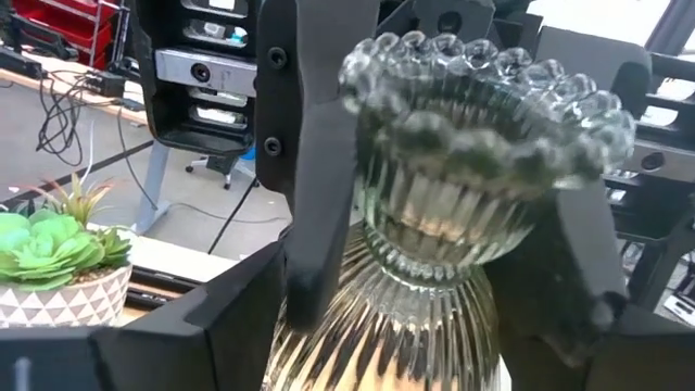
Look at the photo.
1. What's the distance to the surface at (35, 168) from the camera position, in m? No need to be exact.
2.36 meters
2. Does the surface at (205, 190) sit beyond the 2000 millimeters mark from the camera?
yes
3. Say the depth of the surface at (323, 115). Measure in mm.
65 millimeters
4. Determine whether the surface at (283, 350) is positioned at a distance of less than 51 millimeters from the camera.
no
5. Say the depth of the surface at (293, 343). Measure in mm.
87 millimeters
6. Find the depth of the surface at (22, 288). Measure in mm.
312 millimeters
